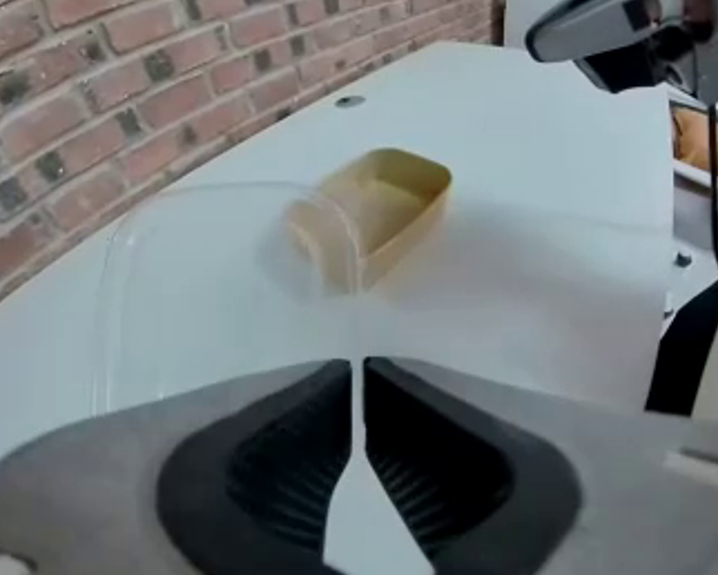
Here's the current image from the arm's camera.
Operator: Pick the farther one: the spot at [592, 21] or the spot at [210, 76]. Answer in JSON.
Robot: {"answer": "spot at [210, 76]"}
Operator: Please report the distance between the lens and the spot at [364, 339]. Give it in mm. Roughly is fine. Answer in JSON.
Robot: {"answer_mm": 276}
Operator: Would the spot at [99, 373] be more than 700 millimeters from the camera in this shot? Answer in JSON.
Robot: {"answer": false}
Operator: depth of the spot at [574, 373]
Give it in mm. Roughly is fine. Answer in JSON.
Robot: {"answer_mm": 232}
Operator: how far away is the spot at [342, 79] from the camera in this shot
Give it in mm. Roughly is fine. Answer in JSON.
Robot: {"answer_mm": 621}
